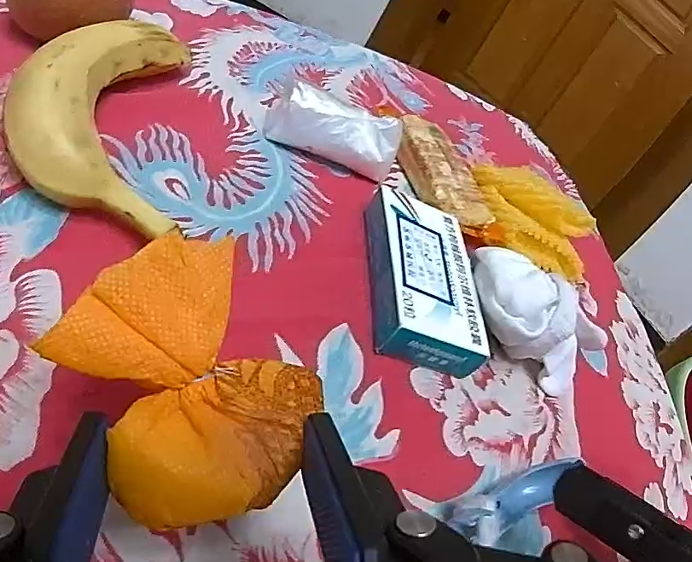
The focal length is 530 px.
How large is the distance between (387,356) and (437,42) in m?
1.749

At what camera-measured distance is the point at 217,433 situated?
10.7 cm

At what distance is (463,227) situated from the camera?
29.8 cm

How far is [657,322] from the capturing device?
4.864 ft

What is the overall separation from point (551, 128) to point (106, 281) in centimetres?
175.1

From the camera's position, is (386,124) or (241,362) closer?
(241,362)

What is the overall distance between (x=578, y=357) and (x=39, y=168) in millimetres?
302

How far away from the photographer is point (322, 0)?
4.733 feet

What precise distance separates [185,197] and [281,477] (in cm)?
14.3

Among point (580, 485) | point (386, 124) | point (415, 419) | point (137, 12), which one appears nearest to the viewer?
point (580, 485)

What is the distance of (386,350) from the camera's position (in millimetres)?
215

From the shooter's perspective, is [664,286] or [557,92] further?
[557,92]

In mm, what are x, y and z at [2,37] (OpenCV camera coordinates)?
(-183, -142, 225)

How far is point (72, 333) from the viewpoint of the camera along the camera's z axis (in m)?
0.103

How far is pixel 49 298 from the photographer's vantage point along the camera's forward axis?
0.509ft

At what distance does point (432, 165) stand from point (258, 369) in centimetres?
21.4

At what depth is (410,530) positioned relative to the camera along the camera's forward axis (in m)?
0.080

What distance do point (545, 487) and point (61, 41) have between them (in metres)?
0.285

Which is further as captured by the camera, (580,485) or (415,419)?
(415,419)

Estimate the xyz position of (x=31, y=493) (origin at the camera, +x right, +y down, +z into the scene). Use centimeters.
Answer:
(-5.3, 3.8, 7.4)

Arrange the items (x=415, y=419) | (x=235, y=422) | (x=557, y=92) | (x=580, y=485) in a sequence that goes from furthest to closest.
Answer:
1. (x=557, y=92)
2. (x=415, y=419)
3. (x=580, y=485)
4. (x=235, y=422)

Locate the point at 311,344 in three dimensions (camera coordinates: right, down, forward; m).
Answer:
(-0.013, 0.024, 0.201)

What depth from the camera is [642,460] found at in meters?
0.281
